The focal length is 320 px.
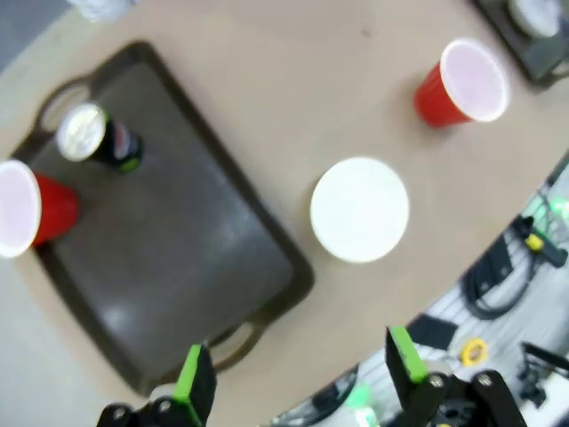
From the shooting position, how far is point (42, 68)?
1.145 feet

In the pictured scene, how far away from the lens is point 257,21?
378mm

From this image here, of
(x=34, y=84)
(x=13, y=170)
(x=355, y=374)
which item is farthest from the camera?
(x=355, y=374)

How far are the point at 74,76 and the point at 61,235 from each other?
0.222 meters

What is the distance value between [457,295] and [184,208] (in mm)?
533

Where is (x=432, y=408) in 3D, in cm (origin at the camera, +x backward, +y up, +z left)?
(-7.5, -5.5, -4.3)

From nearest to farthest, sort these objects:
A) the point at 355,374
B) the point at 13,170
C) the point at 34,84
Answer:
the point at 13,170, the point at 34,84, the point at 355,374

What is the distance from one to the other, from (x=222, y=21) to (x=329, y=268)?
0.356 meters

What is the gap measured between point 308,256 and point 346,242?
0.061 meters

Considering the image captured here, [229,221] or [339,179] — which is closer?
[339,179]

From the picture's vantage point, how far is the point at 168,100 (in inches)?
14.51

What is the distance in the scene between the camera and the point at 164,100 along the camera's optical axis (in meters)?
0.368

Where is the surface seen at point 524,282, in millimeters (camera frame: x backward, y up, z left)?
(-583, -146, -551)

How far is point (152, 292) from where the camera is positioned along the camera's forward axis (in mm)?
372

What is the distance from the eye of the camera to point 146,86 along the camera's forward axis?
14.38 inches

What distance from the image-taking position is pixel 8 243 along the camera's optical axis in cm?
25.8

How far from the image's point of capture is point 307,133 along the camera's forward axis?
1.278 feet

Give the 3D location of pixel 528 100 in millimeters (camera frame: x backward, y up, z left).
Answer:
(-425, 208, -431)

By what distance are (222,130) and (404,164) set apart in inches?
9.34

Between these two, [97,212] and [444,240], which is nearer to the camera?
[97,212]

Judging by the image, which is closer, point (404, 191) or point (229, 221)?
point (404, 191)

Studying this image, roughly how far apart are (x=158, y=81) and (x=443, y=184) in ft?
1.327

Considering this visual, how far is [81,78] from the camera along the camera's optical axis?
33.4cm
